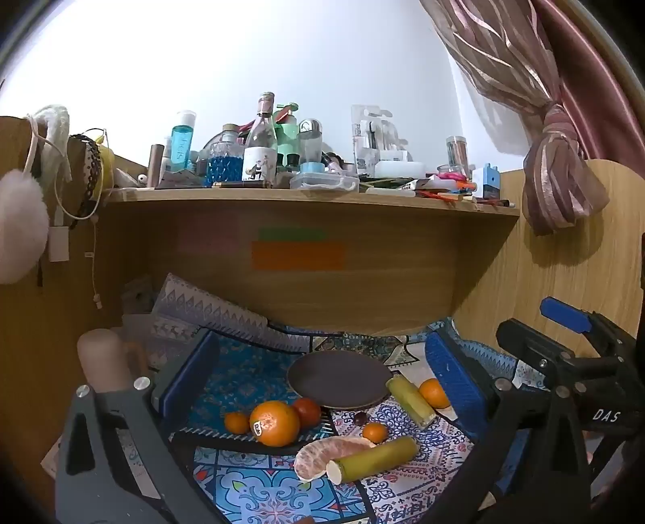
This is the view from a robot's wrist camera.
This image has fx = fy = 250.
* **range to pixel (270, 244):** 53.0 centimeters
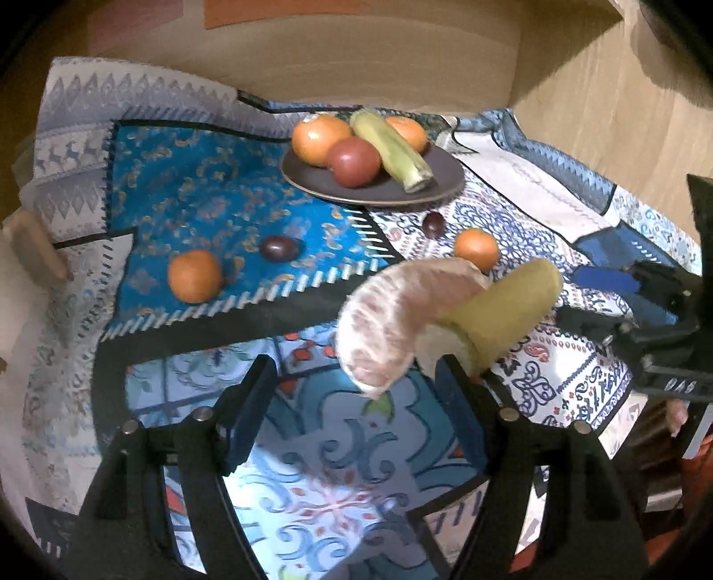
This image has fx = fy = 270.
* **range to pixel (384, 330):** 13.4 centimeters
